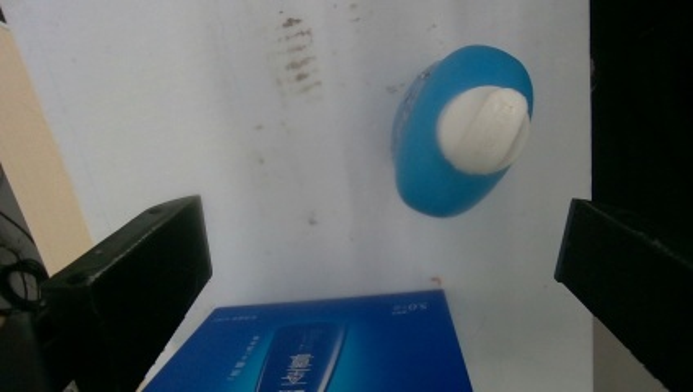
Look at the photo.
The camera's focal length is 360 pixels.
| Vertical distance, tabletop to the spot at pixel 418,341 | 7.9 centimeters |
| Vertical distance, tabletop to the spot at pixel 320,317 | 3.5 centimeters |
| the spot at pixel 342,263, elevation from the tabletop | 0.0 centimeters |
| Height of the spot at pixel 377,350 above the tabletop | 8.5 centimeters |
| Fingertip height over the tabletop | 21.7 centimeters |
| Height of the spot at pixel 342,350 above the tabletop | 8.3 centimeters |
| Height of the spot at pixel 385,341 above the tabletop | 7.7 centimeters |
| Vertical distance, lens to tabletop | 32.5 centimeters |
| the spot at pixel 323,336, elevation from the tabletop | 6.4 centimeters |
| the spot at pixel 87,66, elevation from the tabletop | 0.0 centimeters |
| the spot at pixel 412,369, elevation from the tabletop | 10.8 centimeters |
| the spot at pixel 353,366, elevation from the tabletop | 10.3 centimeters |
